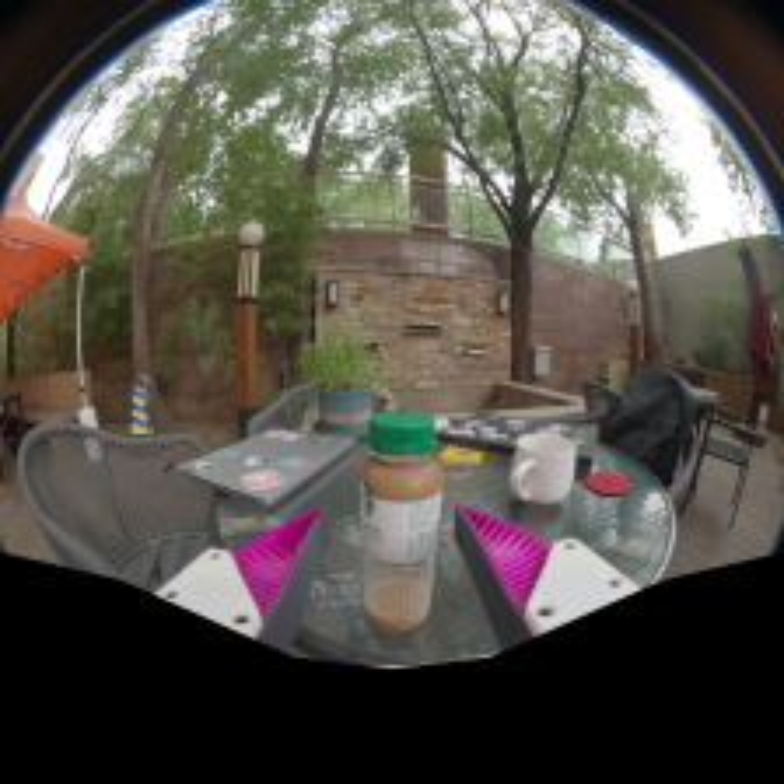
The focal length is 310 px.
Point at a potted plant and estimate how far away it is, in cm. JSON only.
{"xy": [348, 372], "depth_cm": 65.5}
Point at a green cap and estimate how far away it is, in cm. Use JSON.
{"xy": [393, 432], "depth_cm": 18.2}
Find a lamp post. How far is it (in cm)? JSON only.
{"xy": [246, 313], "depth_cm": 227.3}
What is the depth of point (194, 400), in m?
2.77
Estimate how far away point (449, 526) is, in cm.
34.6
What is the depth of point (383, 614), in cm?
19.2
